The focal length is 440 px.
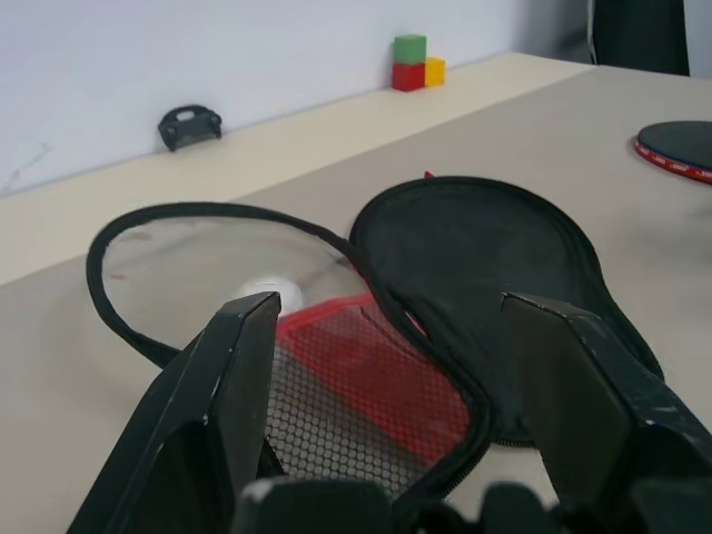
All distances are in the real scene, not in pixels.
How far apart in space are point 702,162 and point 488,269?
0.968ft

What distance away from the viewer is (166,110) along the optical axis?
57.6 cm

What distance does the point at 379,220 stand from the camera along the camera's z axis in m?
0.373

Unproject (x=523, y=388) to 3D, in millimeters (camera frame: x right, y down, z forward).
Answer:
(36, 25, 92)

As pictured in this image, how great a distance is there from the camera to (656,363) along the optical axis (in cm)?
23.9

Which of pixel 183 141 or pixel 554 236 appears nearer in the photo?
pixel 554 236

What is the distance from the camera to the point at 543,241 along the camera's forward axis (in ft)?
1.140

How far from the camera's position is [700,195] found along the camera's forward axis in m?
0.408

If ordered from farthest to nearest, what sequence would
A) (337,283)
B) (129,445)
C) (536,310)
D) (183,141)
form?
(183,141) > (337,283) > (536,310) > (129,445)

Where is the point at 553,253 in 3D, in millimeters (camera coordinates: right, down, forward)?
(153, -13, 334)

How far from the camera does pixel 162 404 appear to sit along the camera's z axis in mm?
63

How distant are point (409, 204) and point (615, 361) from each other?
1.106ft

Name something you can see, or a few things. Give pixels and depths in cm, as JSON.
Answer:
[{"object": "case", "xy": [467, 268], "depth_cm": 32.2}]

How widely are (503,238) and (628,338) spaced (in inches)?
5.00

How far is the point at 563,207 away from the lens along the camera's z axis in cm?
40.5

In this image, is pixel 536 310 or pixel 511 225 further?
pixel 511 225

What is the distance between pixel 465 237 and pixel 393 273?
81 mm

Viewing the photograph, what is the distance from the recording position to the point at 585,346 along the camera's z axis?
0.070 metres
